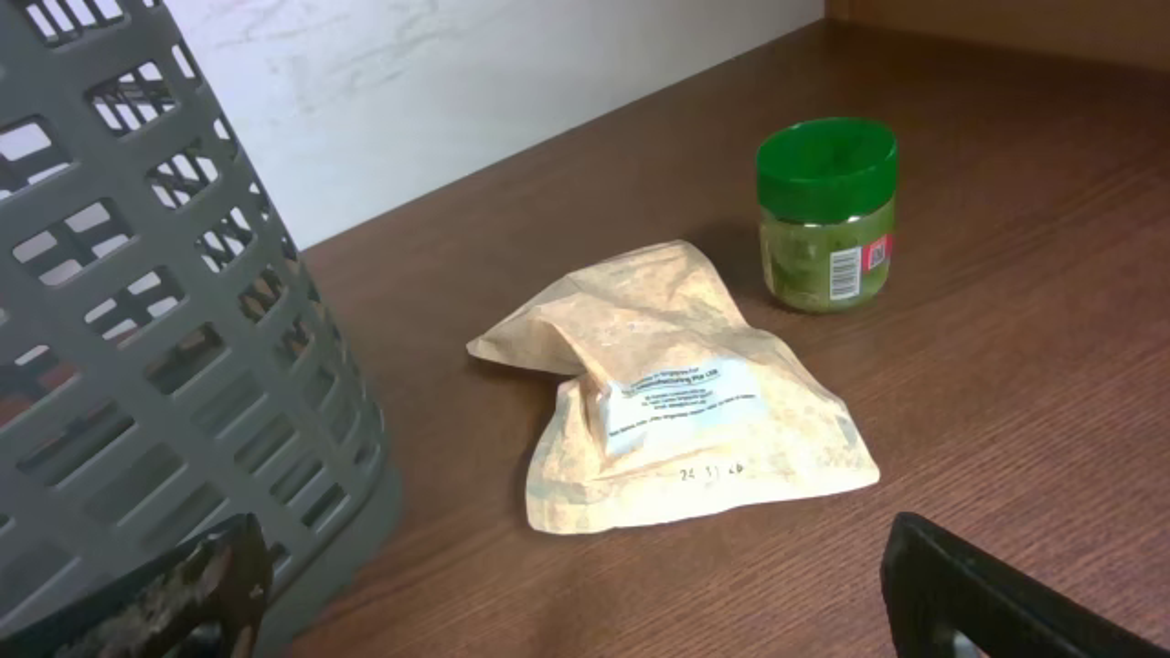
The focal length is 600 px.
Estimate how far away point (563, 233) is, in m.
0.473
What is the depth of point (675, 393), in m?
0.257
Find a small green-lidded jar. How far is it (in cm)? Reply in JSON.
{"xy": [827, 161], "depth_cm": 29.9}
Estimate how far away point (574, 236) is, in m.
0.464
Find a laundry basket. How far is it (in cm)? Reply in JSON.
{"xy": [189, 410], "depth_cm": 19.5}
